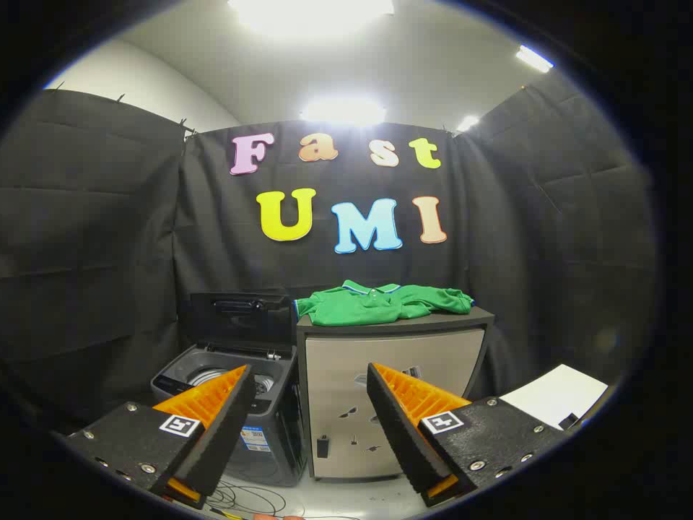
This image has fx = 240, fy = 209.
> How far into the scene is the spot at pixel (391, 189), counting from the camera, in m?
1.281 m, roughly.
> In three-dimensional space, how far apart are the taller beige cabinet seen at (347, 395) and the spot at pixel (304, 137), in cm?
It's about 150.7 cm.
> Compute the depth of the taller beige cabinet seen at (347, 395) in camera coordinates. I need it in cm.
About 40.9 cm from the camera.
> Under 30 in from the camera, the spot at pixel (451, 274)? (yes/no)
no
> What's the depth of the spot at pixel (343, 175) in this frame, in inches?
Around 50.5 in.
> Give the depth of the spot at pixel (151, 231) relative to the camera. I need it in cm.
That's 83.6 cm.
